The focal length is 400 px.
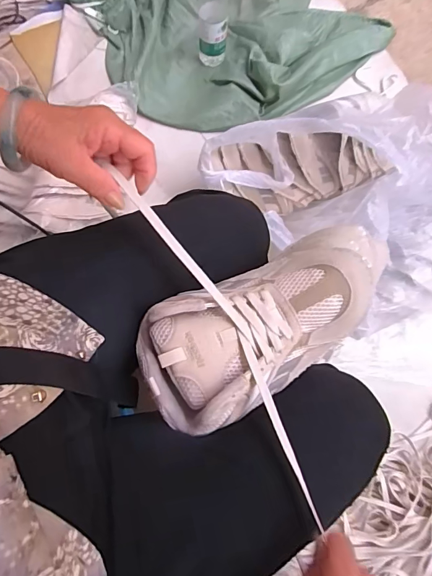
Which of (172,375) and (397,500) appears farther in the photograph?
(397,500)

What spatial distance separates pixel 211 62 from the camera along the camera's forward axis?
915 millimetres

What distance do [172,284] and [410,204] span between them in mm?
413

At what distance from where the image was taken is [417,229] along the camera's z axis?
643 millimetres

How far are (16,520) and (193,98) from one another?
894mm

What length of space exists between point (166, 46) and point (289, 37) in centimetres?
29.4

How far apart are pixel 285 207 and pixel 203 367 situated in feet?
1.69

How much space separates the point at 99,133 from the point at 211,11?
735 mm

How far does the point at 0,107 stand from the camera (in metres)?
0.26

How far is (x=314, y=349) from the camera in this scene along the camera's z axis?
376 mm

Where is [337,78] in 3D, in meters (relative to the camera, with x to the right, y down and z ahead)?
(0.267, -0.491, 0.934)

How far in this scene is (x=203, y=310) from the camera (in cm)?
35.1

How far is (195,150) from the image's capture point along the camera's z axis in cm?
86.9

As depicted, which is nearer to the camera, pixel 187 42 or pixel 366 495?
pixel 366 495

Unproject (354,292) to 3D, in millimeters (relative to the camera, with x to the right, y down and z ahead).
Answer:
(108, 0, 350)

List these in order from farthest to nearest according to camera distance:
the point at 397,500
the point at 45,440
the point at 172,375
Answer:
the point at 397,500 > the point at 172,375 > the point at 45,440

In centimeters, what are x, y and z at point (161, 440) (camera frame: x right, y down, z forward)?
(-5.4, 13.0, 35.7)

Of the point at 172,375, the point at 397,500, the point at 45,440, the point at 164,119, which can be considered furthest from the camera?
the point at 164,119

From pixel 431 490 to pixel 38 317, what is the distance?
68.4 cm

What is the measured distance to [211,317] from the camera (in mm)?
347

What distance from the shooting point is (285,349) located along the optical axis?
351 millimetres

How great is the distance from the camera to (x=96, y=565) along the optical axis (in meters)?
0.26

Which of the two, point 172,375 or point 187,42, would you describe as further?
point 187,42
